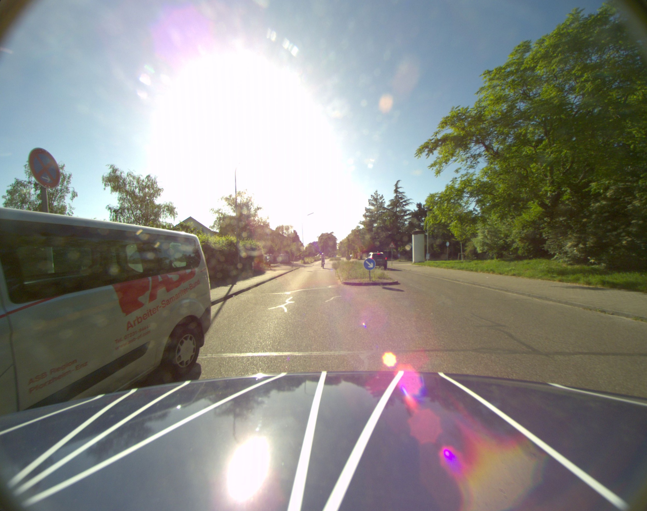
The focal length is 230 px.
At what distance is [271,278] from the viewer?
630 inches

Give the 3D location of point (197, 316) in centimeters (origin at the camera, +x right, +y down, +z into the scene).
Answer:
(-193, 89, 345)

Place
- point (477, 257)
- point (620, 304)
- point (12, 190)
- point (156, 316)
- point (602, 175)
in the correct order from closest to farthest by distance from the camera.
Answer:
point (156, 316) < point (620, 304) < point (602, 175) < point (477, 257) < point (12, 190)

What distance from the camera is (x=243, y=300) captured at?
895 centimetres

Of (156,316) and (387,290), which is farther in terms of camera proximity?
(387,290)

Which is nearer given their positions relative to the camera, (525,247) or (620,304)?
(620,304)

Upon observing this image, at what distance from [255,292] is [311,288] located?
2671 mm

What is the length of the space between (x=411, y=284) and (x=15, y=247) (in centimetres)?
1247

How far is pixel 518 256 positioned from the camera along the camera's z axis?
15.6 meters

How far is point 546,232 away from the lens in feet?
40.0

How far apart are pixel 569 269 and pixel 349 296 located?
11908mm

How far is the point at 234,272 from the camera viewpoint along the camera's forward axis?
15.8m

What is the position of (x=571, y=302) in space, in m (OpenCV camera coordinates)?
(7.60, 1.36, 7.00)

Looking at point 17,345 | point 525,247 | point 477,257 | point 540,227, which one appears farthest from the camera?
point 477,257

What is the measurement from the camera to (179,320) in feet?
9.71

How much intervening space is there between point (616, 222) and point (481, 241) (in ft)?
27.1

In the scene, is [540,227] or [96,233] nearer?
[96,233]

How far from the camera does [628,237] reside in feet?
30.3

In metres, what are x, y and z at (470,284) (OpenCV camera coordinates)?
(7.30, 1.31, 11.35)

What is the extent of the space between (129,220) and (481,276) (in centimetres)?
4386

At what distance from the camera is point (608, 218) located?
32.3ft

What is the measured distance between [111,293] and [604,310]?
442 inches

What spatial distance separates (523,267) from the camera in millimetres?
14131
